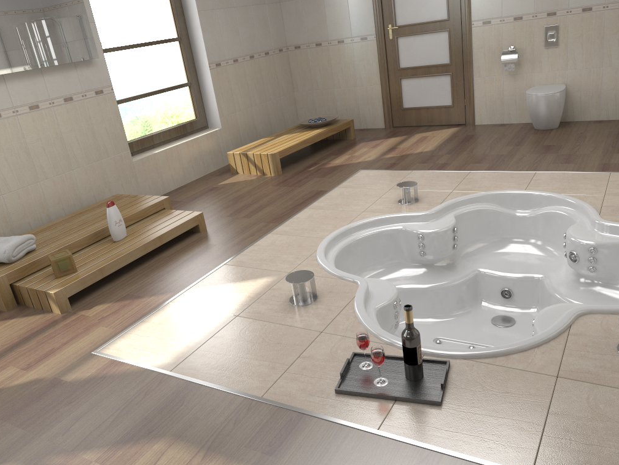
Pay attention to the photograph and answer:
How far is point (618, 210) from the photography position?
329 centimetres

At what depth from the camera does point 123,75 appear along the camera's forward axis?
4959 millimetres

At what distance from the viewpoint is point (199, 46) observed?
18.3 feet

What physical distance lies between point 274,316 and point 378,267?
1254 mm

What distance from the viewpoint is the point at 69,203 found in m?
4.37

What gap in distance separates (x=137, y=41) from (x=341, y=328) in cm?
380

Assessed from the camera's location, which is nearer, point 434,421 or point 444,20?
point 434,421

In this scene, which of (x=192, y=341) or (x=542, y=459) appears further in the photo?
(x=192, y=341)

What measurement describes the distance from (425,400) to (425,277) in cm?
179

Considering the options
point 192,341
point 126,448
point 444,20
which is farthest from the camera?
point 444,20

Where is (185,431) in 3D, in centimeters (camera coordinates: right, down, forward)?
(-46, 74, 202)

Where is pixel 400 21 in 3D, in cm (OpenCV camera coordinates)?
(100, -231, 599)

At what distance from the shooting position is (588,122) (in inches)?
211

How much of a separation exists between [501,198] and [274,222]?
163 centimetres

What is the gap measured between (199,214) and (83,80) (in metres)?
1.54

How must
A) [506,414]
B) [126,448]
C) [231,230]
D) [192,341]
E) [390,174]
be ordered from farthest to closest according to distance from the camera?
[390,174]
[231,230]
[192,341]
[126,448]
[506,414]

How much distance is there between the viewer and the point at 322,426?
76.1 inches

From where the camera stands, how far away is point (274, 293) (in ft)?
9.66

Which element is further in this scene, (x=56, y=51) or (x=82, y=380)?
(x=56, y=51)

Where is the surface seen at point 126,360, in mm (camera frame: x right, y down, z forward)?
(-851, 594, 2534)

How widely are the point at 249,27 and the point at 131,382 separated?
15.7 feet

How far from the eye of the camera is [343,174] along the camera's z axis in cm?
491

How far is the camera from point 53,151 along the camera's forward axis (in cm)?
422
